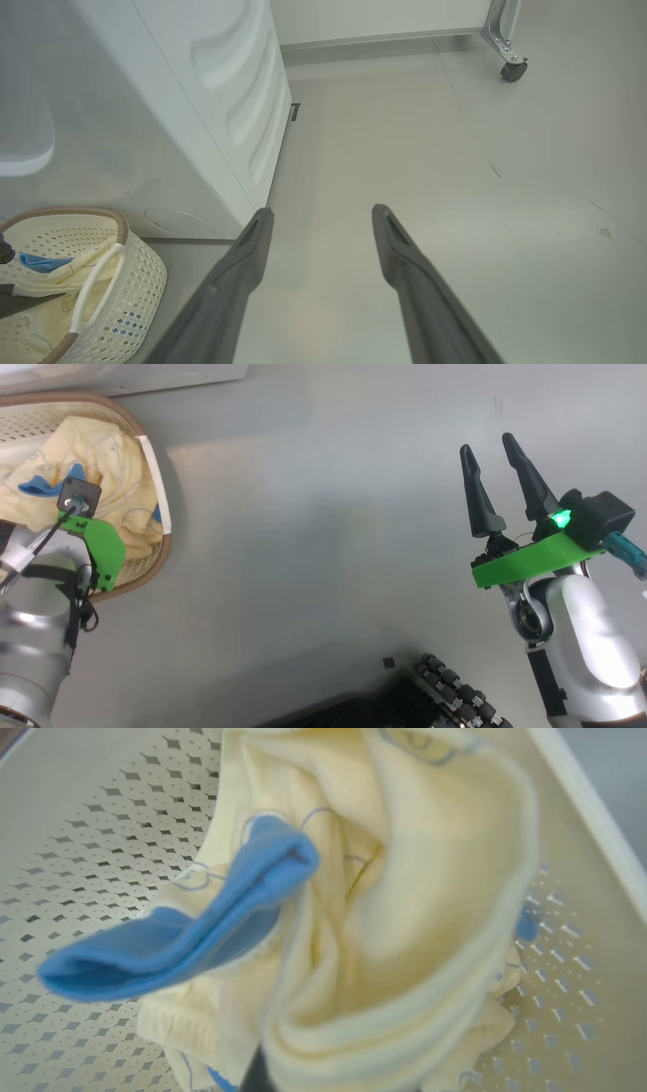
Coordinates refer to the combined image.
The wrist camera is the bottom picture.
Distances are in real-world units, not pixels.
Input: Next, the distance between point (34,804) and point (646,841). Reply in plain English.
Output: Around 341mm.
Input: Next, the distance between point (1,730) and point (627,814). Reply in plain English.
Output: Around 321mm.
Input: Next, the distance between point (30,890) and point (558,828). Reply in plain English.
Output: Around 244mm.
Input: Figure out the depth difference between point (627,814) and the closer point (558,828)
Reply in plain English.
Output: 106mm more distance.
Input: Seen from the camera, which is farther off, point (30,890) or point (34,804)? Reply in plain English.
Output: Point (30,890), by depth.
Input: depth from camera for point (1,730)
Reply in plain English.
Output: It's 110mm away.
